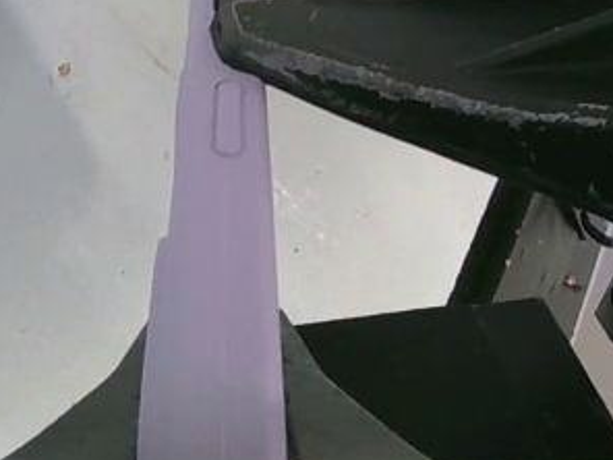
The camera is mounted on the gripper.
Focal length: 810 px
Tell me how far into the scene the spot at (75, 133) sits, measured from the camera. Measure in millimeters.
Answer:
223
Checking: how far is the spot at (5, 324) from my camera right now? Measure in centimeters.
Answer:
21.1
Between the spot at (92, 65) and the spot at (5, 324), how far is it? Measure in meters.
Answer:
0.076
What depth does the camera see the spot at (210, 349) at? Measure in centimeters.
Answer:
8.2
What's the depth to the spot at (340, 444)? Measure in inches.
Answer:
3.4
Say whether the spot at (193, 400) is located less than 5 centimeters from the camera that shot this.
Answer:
no
